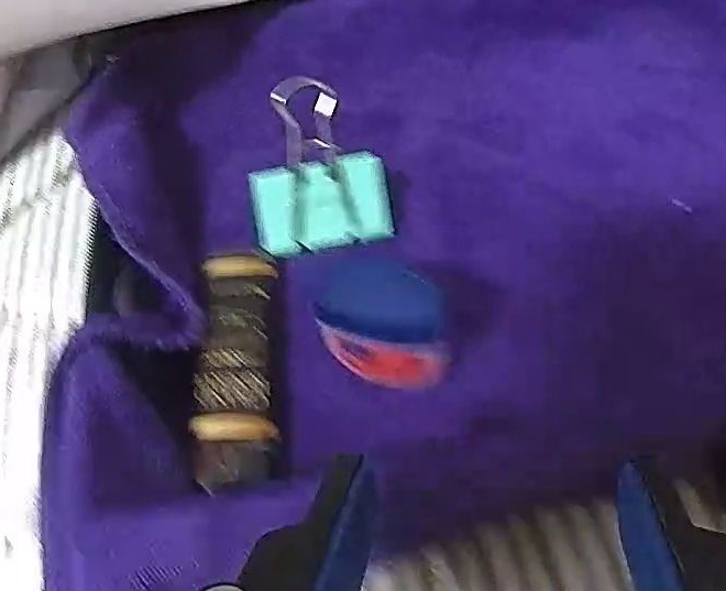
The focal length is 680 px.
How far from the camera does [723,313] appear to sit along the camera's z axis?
0.625 ft

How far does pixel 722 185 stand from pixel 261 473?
18.8cm

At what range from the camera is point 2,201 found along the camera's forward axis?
10.75 inches

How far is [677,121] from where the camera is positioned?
244mm

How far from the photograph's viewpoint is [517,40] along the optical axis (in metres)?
0.272

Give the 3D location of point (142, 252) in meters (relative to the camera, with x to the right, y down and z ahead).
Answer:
(-0.068, -0.013, 0.200)

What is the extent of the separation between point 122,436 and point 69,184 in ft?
0.498

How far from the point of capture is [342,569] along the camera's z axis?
0.093m

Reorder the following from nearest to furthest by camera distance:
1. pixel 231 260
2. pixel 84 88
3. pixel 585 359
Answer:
pixel 585 359, pixel 231 260, pixel 84 88

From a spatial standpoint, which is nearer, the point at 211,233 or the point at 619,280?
the point at 619,280

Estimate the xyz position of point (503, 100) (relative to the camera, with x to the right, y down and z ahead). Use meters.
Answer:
(0.054, -0.078, 0.259)

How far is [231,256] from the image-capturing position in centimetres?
21.4

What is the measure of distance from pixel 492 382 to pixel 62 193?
0.655 feet

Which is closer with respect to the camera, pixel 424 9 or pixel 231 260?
pixel 231 260

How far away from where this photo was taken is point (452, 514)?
153 mm

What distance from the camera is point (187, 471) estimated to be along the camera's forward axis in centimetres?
17.2

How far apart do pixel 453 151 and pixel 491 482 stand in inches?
5.46

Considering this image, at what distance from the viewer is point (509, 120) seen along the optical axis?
25.1 cm

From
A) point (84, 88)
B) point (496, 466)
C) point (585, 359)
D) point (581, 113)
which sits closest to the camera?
point (496, 466)

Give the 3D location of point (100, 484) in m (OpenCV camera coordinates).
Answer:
(-0.065, 0.044, 0.151)

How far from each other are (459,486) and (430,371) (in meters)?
0.045

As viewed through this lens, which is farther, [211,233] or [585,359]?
[211,233]
